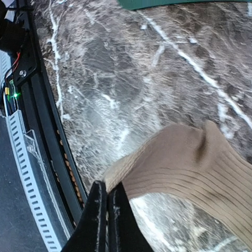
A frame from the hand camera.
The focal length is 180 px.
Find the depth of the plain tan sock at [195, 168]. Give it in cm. 18.3 centimeters
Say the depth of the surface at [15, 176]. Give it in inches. 11.1 inches
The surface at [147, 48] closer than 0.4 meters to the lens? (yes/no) yes
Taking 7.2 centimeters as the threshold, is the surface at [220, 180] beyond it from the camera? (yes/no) yes
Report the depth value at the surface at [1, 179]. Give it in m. 0.298 meters
